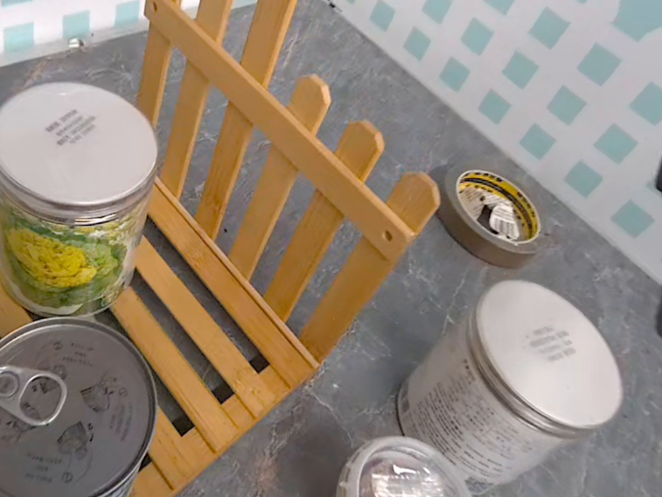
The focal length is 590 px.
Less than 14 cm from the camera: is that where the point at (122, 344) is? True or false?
False

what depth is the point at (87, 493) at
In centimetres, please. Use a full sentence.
The z-distance from the camera to the point at (87, 493) is 20.6 cm.

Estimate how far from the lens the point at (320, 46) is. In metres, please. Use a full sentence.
Along the camera's viewing axis, the point at (320, 46) is 0.654 m out.

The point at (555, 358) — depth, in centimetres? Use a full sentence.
The camera is separated from the point at (555, 358) by 34.9 cm.

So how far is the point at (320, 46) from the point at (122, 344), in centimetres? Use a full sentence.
Measured point to point, the point at (320, 46) and the point at (122, 344) are 48.6 cm apart.

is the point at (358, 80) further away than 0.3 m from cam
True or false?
True

